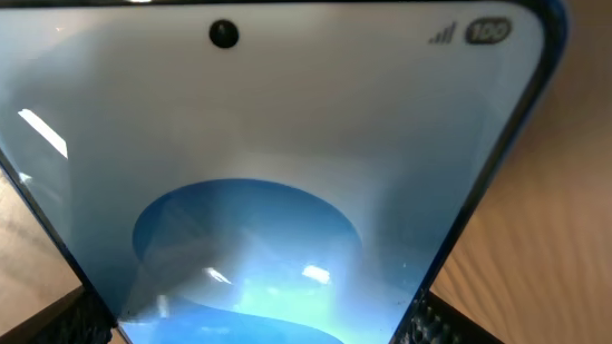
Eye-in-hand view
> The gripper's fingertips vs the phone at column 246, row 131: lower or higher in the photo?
lower
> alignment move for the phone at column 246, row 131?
0.1 cm to the left and 5.3 cm up
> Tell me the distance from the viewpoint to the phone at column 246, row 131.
5.8 cm
